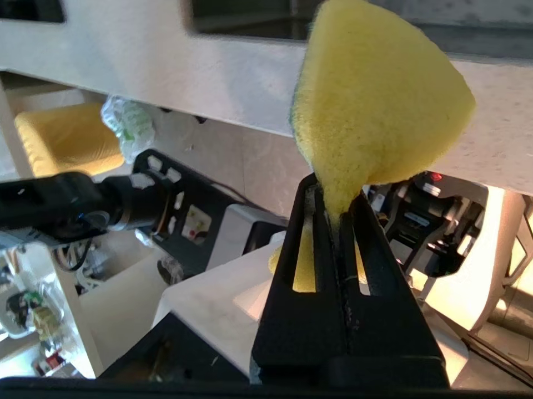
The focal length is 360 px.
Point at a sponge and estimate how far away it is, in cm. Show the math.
Pixel: (376, 100)
Edges: (296, 143), (432, 42)
Size in pixels = sqrt((432 - 296)^2 + (143 - 42)^2) = 169 px
Actual size ≈ 6.0 cm
Distance = focal length * actual size / size in pixels = 360 * 6.0 / 169 = 12.8 cm
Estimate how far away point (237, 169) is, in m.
1.73
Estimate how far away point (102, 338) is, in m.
1.56
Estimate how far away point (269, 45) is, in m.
0.39
